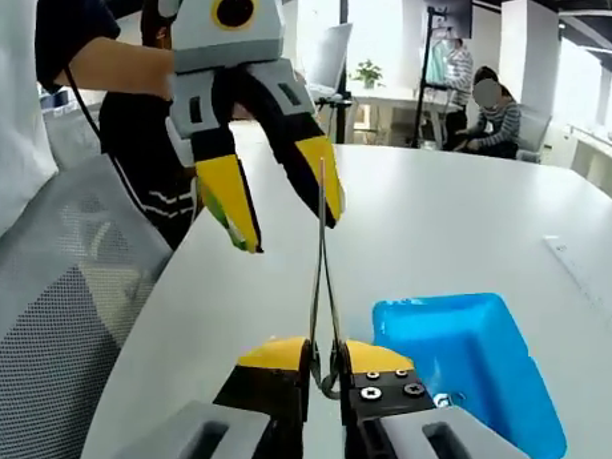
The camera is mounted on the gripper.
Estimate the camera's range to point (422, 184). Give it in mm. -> 529 mm.
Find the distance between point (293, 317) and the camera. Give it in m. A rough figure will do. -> The depth is 0.26 m.
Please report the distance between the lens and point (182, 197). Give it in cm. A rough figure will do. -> Estimated at 75 cm.
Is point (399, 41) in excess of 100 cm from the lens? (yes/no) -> Yes.
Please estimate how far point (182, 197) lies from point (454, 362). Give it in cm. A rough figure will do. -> It comes to 76 cm.
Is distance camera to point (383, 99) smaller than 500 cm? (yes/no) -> Yes.
